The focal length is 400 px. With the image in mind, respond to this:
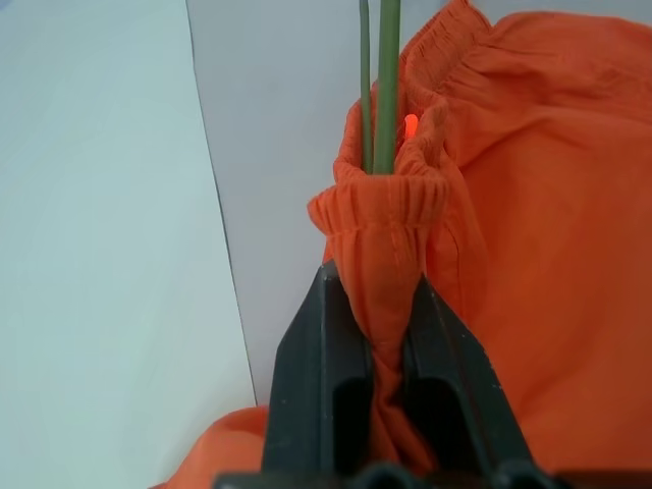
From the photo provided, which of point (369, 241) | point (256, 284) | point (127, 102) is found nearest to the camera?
point (369, 241)

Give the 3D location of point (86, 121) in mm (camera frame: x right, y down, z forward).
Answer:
(-266, -138, 444)

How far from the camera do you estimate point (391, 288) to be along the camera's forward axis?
0.064 m

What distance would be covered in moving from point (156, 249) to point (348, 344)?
1.033ft

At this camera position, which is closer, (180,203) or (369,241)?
(369,241)

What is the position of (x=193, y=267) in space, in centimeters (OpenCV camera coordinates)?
(-10.3, 1.8, 31.7)

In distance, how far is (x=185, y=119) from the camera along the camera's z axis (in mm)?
372

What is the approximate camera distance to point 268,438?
55mm

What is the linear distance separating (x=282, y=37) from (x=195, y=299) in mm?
235

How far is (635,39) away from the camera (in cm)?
18.0

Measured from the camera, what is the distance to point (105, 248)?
1.217 ft

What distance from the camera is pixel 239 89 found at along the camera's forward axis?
13.89 inches

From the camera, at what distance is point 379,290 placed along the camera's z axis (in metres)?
0.064

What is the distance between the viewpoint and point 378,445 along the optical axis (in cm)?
6.4

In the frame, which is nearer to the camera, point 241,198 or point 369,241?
point 369,241

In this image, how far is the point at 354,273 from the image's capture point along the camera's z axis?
2.54 inches

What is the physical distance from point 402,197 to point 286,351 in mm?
30

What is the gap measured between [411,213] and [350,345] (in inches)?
0.90

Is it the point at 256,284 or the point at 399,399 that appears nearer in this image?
the point at 399,399

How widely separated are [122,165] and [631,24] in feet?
1.316

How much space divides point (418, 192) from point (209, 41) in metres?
0.399

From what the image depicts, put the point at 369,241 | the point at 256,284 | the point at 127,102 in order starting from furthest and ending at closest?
the point at 127,102
the point at 256,284
the point at 369,241

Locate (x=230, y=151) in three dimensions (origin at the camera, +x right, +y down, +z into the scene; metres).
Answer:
(-0.078, -0.079, 0.336)
